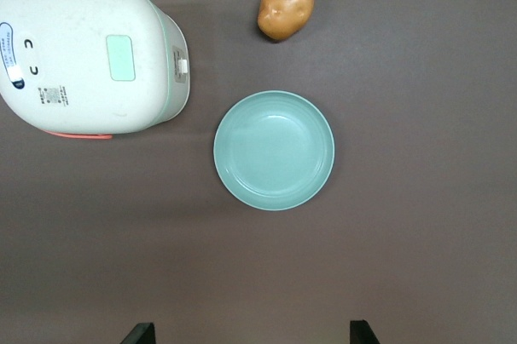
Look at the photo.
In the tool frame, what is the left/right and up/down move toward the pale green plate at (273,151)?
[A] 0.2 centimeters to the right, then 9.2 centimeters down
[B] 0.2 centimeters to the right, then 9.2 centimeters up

B

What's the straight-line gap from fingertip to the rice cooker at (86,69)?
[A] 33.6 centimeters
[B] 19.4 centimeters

A

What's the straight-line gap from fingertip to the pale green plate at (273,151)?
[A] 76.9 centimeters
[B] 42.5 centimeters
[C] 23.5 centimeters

B

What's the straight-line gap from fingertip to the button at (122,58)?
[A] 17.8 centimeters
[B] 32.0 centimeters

B

